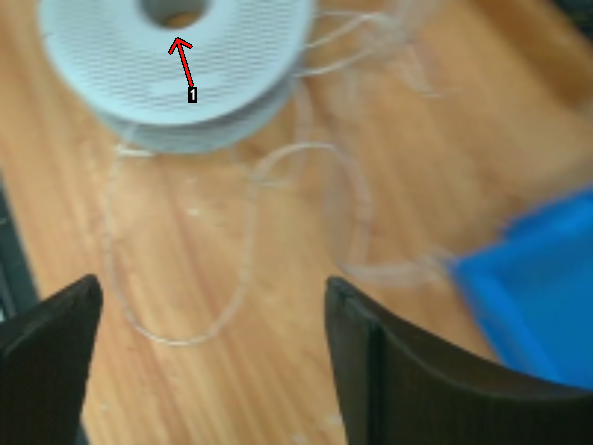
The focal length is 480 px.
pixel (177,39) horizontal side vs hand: left
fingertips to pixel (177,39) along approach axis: 240 mm
